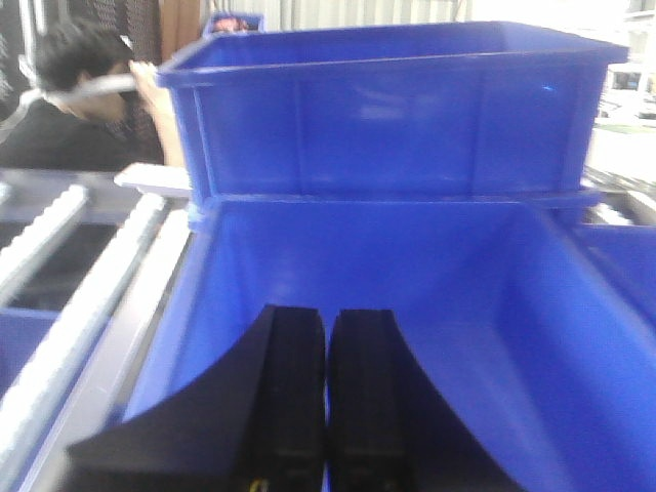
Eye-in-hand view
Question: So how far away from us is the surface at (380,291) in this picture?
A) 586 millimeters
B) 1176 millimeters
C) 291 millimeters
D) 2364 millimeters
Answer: A

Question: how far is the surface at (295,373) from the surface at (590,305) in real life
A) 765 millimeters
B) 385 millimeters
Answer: B

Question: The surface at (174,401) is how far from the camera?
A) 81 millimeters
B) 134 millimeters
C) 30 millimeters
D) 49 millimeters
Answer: A

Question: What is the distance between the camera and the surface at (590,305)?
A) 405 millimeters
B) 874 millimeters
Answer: A

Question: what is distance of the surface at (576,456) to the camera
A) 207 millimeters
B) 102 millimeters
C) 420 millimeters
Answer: C

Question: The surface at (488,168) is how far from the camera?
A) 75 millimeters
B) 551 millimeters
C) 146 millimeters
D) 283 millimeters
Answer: B

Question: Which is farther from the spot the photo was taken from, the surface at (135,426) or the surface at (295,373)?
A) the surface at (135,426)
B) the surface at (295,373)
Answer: B

